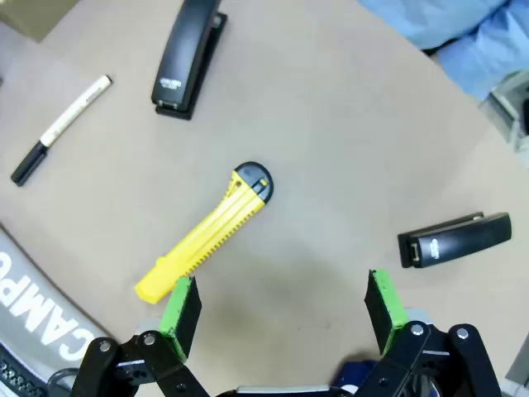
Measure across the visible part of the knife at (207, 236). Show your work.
Physical size ≈ 14.5 cm
Opposite edges: (151, 303), (265, 168)
Size in the image = sqrt((265 - 151)^2 + (303 - 168)^2) = 177 px
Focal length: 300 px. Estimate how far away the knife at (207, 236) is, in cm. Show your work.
Distance = focal length * physical size / size in the image = 300 * 14.5 / 177 = 24.6 cm
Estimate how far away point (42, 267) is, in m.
0.221
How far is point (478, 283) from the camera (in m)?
0.267
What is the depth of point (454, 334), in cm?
8.0
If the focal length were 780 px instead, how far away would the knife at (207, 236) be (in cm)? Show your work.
Distance = focal length * physical size / size in the image = 780 * 14.5 / 177 = 63.9 cm
